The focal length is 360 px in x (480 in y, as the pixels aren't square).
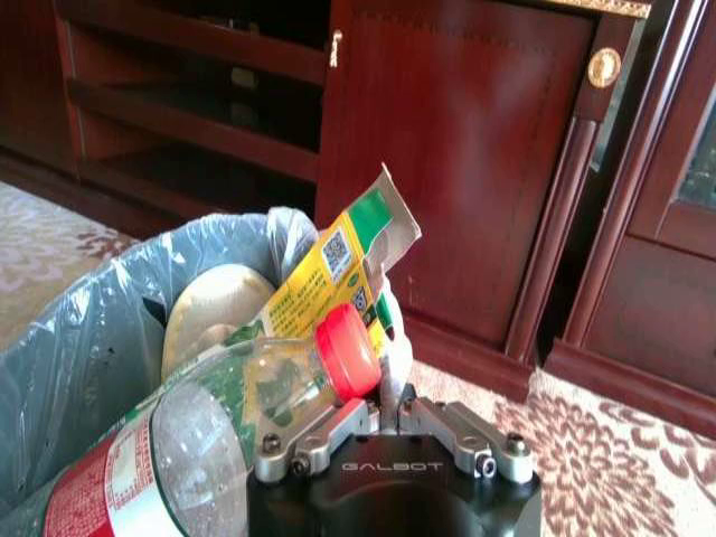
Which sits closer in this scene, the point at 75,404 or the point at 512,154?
the point at 75,404

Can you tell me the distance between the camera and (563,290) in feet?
2.729

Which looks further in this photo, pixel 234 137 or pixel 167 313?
pixel 234 137

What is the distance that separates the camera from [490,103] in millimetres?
642

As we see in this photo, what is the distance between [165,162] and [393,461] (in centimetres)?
117.0

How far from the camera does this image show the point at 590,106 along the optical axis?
0.587m

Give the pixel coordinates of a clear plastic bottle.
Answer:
[224, 425]

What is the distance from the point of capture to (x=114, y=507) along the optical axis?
0.137 m

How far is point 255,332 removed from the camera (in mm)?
231

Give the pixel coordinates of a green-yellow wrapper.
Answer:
(336,263)

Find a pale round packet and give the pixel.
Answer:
[207,314]

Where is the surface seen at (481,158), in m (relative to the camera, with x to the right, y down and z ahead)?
(0.220, -0.162, 0.673)

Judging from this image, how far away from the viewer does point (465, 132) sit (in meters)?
0.669

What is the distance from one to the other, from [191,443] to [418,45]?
65.0cm

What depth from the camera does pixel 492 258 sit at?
717 mm

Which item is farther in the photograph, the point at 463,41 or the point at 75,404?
the point at 463,41

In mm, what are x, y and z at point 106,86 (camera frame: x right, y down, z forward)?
(-704, -388, 992)

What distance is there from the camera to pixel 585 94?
1.914ft

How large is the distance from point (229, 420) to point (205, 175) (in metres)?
1.011

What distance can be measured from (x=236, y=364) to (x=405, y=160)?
23.90 inches
